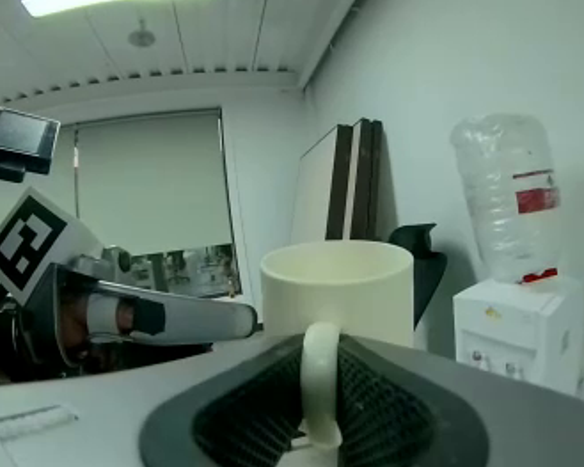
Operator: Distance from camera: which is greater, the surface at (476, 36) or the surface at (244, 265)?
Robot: The surface at (244, 265)
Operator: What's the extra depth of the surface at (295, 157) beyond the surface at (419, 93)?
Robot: 1.49 m
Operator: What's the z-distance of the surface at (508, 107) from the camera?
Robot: 0.76 m
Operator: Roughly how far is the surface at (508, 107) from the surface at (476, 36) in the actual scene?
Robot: 0.36 m
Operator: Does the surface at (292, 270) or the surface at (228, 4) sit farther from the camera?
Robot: The surface at (228, 4)
